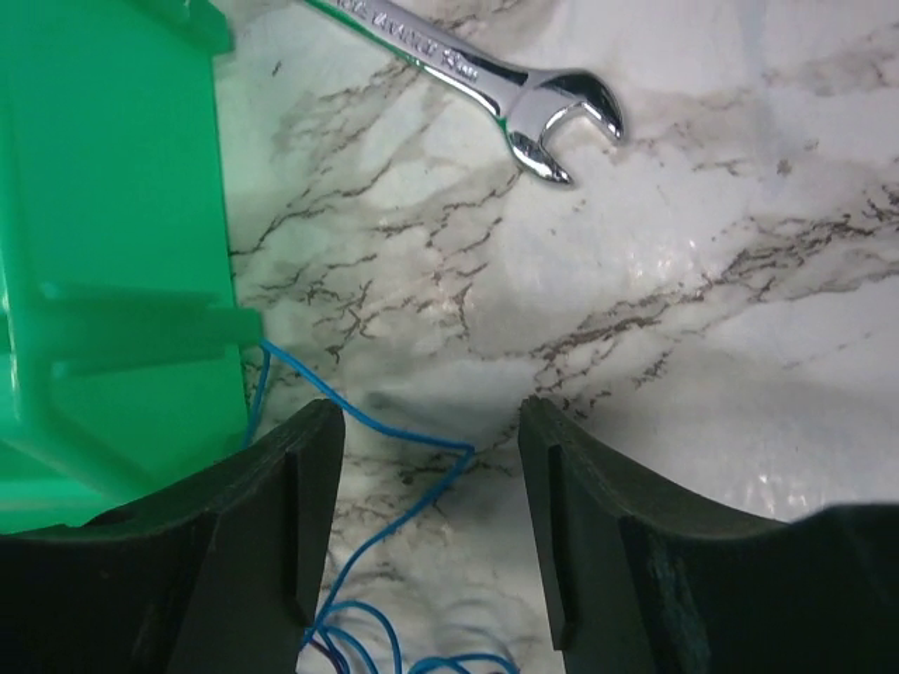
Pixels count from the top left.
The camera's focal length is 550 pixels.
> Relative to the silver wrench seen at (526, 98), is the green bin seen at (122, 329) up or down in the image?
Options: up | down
down
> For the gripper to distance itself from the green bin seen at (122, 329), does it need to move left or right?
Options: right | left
right
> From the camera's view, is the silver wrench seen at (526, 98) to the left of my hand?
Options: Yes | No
No
